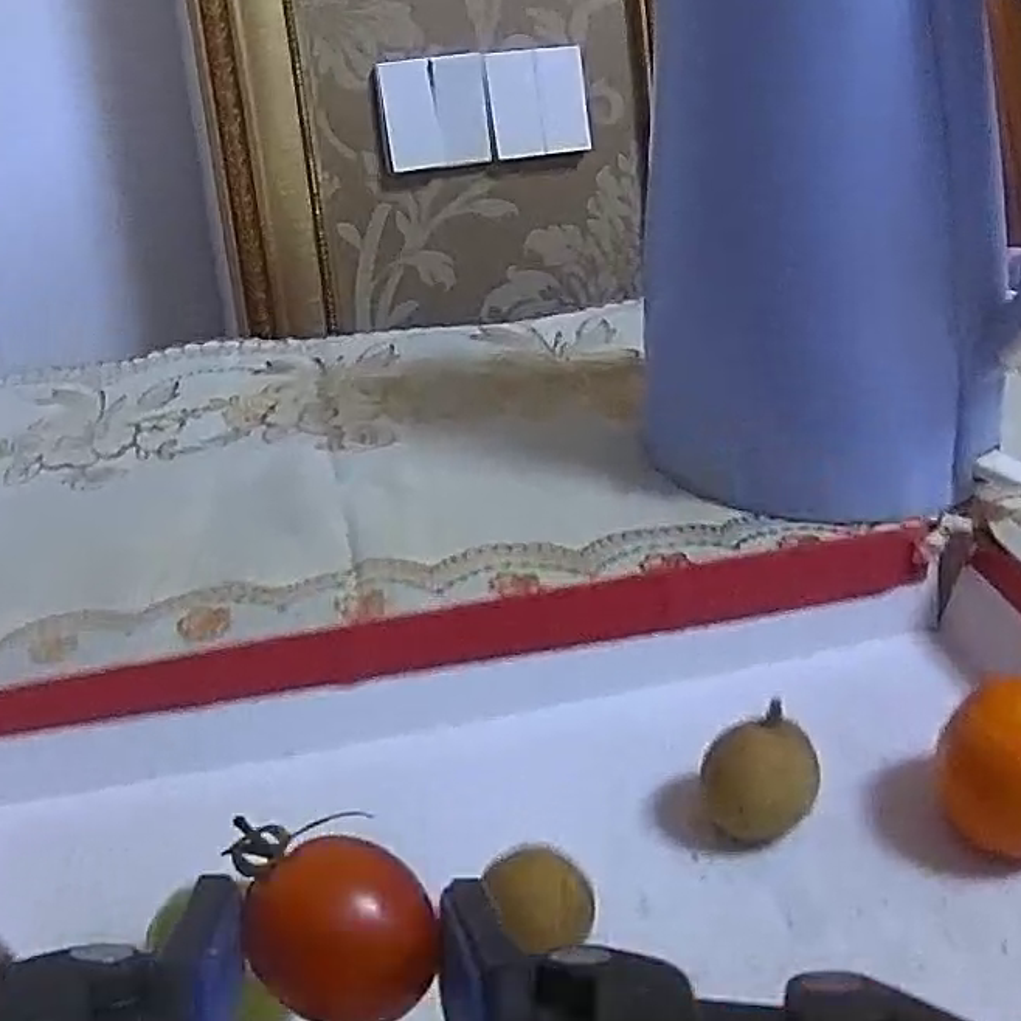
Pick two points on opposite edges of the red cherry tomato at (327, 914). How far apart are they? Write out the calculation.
Physical size ≈ 2.5 cm
Opposite edges: (281, 858), (407, 1012)
Size in the image = √((407 - 281)² + (1012 - 858)²) = 199 px
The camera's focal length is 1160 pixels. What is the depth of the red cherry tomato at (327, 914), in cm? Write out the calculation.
Depth = focal length · physical size / size in the image = 1160 · 2.5 / 199 = 14.6 cm
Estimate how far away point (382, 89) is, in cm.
83.2
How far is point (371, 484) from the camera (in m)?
0.47
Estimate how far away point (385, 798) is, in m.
0.30
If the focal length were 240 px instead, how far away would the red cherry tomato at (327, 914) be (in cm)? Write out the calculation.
Depth = focal length · physical size / size in the image = 240 · 2.5 / 199 = 3.0 cm
